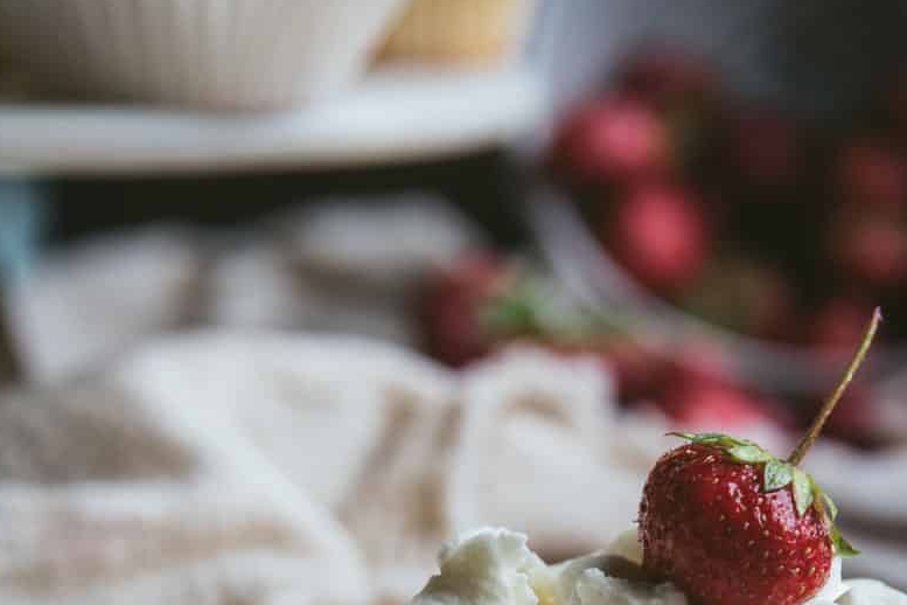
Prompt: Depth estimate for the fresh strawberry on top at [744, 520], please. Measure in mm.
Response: 339

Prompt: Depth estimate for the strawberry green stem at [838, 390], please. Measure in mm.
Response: 333

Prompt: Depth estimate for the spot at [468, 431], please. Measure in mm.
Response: 569

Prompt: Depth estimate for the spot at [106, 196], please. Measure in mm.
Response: 816

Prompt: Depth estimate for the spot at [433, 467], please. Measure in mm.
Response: 566

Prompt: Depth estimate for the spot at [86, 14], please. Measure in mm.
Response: 528

